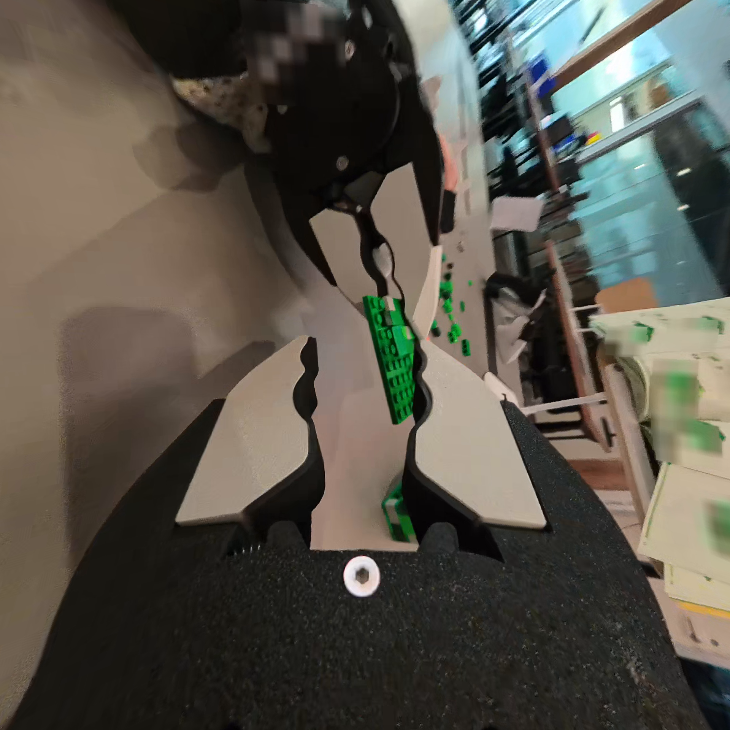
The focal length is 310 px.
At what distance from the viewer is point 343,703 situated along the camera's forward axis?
38 mm

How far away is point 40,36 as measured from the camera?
0.14 metres

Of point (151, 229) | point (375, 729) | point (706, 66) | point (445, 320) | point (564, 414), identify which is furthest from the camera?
point (706, 66)

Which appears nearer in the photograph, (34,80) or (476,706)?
(476,706)

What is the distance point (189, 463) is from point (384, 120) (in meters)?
0.16

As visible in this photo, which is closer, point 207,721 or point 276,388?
point 207,721

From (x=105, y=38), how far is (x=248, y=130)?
2.91 inches

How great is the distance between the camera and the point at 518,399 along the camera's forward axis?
62.2 cm

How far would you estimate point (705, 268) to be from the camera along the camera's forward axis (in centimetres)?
332.4

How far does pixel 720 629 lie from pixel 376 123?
4.01 m

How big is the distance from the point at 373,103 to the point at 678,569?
48.3 cm

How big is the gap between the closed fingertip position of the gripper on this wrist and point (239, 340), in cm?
8.4

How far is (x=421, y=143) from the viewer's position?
142 millimetres

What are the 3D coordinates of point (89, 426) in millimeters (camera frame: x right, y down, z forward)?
(-111, 25, 124)

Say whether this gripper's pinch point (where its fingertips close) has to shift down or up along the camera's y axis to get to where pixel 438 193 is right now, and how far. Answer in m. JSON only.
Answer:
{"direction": "up", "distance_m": 0.073}

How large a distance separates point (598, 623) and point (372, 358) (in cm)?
23.6

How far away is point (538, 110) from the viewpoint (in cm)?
259.7

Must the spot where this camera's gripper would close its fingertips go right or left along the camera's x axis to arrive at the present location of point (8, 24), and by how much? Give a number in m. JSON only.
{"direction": "left", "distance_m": 0.153}

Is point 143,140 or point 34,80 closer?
point 34,80

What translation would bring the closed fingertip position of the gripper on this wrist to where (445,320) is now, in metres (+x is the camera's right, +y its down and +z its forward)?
(0.110, -0.051, 0.279)

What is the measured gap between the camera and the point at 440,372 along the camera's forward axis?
0.10m

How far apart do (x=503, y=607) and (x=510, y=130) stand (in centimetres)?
465.6

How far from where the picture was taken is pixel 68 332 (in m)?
0.12

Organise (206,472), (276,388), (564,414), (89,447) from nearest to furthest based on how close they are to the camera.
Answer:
(206,472)
(276,388)
(89,447)
(564,414)

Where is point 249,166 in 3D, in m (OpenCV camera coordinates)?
(-0.082, -0.140, 0.217)

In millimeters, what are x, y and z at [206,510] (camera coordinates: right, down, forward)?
(-32, 30, 62)

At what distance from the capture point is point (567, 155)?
12.617 feet
